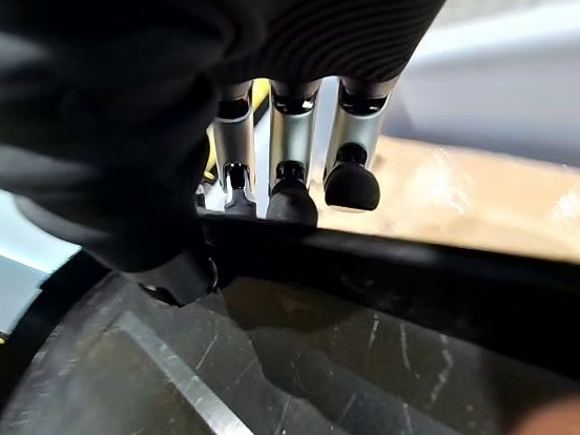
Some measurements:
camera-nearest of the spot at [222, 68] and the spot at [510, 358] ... the spot at [222, 68]
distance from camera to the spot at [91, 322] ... 8 inches
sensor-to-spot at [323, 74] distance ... 4 inches
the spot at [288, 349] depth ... 5 inches
